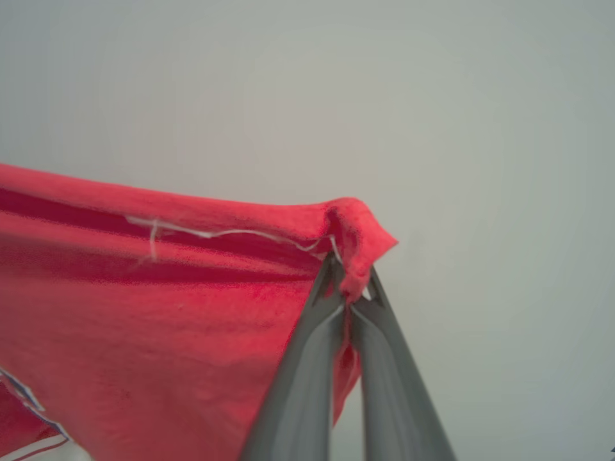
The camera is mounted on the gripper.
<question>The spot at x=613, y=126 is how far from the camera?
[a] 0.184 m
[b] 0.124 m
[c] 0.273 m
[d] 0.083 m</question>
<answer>c</answer>
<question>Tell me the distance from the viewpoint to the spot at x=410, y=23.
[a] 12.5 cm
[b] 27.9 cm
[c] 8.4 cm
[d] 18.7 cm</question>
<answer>b</answer>
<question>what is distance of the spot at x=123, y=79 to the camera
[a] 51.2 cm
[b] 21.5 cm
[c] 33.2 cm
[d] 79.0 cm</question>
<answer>c</answer>
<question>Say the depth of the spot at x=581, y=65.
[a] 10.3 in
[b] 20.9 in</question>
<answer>a</answer>
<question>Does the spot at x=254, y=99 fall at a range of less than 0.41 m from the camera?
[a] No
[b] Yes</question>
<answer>b</answer>
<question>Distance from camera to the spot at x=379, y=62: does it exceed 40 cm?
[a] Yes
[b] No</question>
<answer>b</answer>
